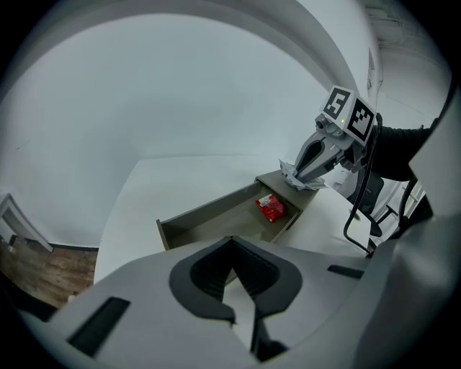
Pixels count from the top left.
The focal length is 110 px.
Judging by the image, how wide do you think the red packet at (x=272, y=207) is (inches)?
approx. 1.8 inches
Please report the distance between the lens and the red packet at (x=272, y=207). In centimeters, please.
approx. 22.7 centimeters
